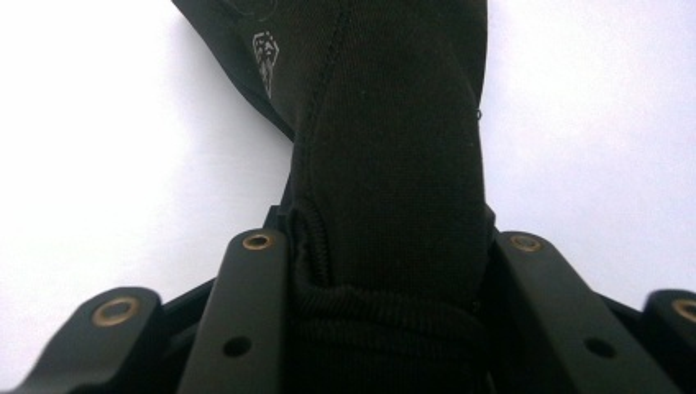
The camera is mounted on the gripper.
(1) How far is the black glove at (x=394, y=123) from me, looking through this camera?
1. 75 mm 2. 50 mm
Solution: 1
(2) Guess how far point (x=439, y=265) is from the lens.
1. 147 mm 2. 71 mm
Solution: 2
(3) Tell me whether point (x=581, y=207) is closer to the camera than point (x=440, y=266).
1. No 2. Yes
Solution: 1
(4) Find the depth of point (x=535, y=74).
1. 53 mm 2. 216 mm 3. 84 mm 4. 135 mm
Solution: 4
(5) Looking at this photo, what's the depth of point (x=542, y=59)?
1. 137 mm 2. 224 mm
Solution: 1
